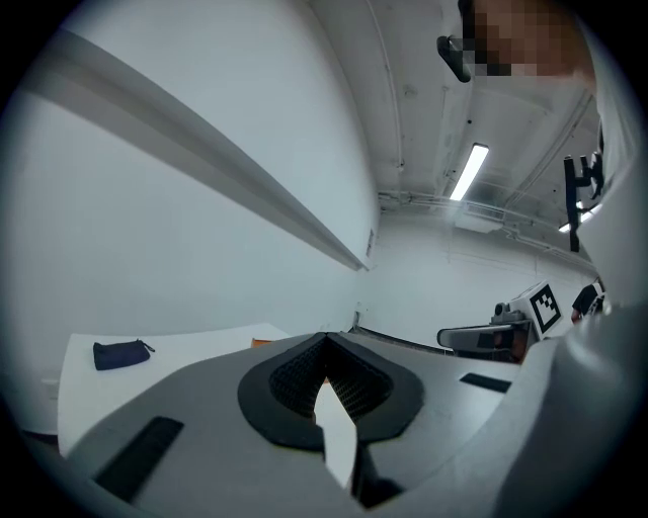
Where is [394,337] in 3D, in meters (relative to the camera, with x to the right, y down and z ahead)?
(1.542, 1.744, 2.978)

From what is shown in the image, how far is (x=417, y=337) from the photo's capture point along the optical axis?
2799mm

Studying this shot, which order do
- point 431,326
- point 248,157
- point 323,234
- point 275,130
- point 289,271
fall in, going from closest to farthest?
point 248,157, point 275,130, point 289,271, point 323,234, point 431,326

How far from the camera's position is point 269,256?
3.233ft

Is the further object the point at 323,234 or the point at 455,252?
the point at 455,252

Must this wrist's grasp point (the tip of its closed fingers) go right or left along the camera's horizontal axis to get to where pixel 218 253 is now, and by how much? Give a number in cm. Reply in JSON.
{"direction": "left", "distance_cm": 53.0}

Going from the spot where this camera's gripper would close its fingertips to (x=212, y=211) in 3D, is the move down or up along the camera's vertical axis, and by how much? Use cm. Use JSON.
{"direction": "up", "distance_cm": 27.0}

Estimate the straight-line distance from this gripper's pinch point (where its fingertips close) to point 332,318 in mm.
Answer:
2279

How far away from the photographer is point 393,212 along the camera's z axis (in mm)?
3616

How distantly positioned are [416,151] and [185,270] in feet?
10.10

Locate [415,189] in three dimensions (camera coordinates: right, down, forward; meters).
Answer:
(1.929, -1.458, 2.793)

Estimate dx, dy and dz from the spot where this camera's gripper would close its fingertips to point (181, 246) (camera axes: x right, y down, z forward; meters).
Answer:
(-0.609, -0.105, 0.396)

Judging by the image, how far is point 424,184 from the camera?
2.56 meters

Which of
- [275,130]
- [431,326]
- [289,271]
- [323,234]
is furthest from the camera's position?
[431,326]

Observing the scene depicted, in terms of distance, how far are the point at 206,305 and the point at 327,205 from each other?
108.6 centimetres

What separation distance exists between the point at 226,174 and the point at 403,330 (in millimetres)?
3777

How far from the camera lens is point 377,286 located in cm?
337.2

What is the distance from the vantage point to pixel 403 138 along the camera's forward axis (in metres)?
1.80

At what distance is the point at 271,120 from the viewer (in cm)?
57.7

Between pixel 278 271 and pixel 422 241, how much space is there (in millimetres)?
3425

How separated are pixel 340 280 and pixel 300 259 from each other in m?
1.11

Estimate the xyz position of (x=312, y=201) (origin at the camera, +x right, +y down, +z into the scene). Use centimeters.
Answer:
(-8.3, -39.4, 102.0)

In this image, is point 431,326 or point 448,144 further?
point 431,326

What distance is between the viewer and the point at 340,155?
1.27 meters

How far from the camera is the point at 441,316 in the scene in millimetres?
2702

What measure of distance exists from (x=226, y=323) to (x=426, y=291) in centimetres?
358.3

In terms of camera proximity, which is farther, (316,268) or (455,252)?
(455,252)
